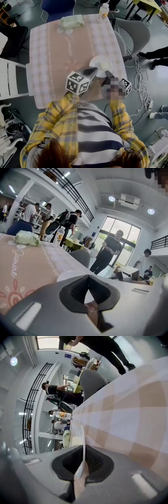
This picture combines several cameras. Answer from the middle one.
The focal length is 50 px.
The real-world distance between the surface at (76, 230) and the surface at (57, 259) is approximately 17.7 feet.
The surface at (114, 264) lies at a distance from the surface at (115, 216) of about 14.1 feet.
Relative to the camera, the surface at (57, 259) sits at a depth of 0.9 feet.
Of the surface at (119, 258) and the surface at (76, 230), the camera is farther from the surface at (76, 230).
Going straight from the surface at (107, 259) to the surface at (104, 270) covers 5.8 feet.
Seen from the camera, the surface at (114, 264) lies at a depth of 11.6 feet.
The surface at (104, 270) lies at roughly 8.5 feet from the camera.
